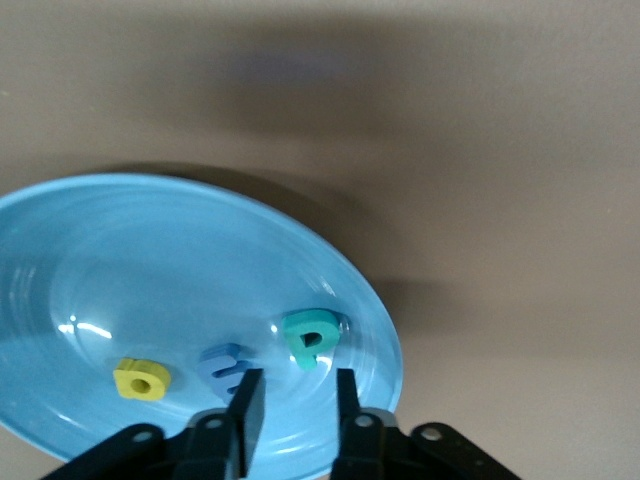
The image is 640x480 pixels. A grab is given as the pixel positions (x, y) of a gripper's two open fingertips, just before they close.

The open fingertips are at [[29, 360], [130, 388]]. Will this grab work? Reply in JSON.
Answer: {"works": false, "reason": "finger_hits_object"}

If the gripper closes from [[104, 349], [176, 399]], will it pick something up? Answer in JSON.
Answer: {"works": true}

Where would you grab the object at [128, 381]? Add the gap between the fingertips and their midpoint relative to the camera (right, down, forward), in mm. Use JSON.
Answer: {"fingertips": [[95, 358], [189, 390]], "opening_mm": 50, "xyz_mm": [-93, 68, 200]}

